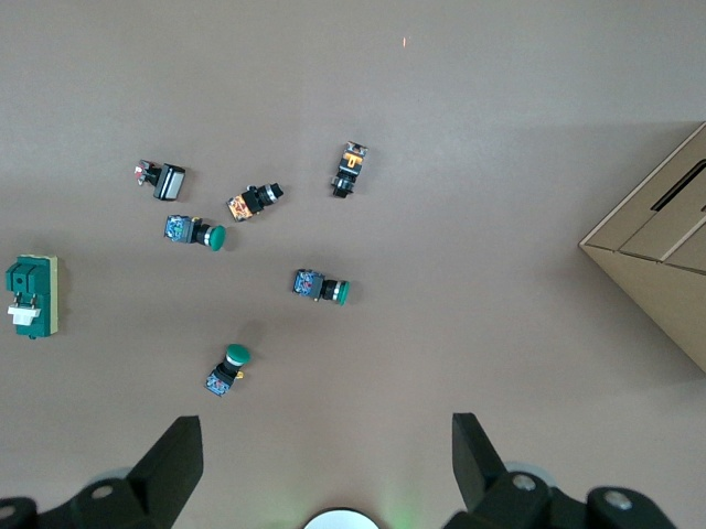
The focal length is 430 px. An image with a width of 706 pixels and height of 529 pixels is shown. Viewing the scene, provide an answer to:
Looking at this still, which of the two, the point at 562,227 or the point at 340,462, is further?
the point at 340,462

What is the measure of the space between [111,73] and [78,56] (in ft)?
0.162

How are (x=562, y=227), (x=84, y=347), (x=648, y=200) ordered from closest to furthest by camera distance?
(x=648, y=200)
(x=562, y=227)
(x=84, y=347)

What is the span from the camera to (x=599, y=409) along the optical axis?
0.679 m

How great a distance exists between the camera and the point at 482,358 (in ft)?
2.183

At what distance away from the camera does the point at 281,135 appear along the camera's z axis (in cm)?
60.7

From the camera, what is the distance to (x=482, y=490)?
11.5 centimetres

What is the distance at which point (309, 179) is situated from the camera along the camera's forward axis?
61.8 centimetres

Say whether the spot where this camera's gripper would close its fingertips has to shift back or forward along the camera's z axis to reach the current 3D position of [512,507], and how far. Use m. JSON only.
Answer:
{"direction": "back", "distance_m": 0.069}

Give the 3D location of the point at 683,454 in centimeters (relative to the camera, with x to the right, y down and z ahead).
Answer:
(53.5, 30.8, 69.1)

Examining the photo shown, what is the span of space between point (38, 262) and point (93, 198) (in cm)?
12.1

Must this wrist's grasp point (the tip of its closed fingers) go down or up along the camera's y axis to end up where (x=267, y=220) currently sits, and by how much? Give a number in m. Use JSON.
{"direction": "up", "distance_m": 0.127}

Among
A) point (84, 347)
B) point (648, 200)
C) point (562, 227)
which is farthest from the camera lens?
point (84, 347)

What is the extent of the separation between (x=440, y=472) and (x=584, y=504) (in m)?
0.669

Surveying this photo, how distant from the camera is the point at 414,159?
61.1 centimetres

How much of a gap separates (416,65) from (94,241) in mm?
537

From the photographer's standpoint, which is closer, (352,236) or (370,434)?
(352,236)

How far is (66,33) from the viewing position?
586 mm

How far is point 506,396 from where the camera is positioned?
676 mm

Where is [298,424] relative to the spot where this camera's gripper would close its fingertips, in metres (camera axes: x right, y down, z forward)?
(-0.082, 0.197, 0.525)

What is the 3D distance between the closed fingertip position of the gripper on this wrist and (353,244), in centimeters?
48.0

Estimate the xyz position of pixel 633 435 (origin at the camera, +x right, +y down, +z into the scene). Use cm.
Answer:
(45.2, 27.6, 68.6)

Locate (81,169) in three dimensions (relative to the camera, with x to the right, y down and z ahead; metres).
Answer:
(-0.401, -0.142, 0.618)

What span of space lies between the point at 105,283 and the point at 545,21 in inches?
29.16

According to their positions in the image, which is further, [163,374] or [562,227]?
[163,374]

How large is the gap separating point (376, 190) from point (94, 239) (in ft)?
1.409

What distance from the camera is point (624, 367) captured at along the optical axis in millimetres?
665
